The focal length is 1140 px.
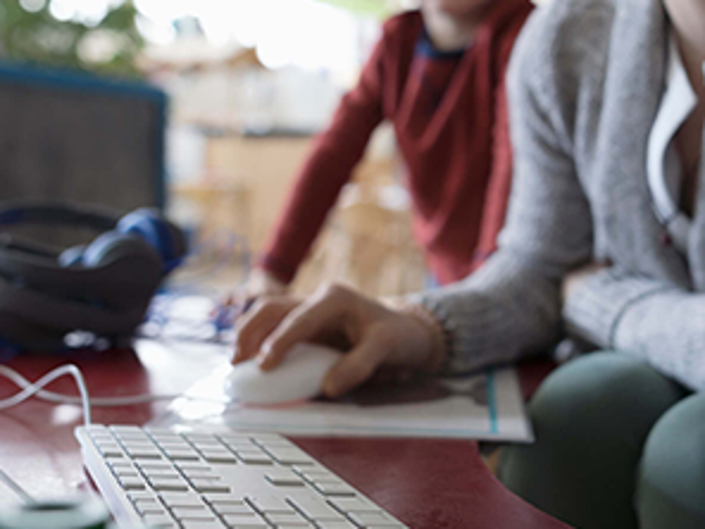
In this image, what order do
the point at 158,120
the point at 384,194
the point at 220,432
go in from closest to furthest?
1. the point at 220,432
2. the point at 158,120
3. the point at 384,194

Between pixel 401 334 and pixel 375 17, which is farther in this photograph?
pixel 375 17

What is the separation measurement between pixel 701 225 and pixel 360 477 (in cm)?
54

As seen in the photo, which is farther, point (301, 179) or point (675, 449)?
point (301, 179)

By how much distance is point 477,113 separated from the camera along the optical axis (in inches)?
74.6

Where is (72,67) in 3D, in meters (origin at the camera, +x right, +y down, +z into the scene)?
(-0.49, -0.35, 2.00)

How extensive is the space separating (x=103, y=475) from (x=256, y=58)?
5754 millimetres

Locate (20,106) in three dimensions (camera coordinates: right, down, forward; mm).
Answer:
(-471, -228, 1640)

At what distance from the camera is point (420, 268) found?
15.8ft

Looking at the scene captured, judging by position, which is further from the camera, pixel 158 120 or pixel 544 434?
pixel 158 120

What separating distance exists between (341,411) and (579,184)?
19.3 inches

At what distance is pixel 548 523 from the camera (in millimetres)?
554

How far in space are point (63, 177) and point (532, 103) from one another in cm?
81

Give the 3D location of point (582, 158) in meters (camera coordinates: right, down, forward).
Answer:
(0.24, -0.11, 1.15)

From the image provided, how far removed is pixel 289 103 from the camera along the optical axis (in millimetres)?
8066

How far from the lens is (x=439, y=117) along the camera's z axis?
6.33ft

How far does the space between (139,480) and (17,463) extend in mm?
124

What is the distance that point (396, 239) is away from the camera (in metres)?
4.44

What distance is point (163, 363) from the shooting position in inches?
38.7

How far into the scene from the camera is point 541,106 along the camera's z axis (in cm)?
118

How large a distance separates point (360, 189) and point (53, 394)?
450cm

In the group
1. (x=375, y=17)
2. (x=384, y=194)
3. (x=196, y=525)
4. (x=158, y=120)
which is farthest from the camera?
(x=375, y=17)

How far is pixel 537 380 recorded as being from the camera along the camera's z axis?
3.32 feet
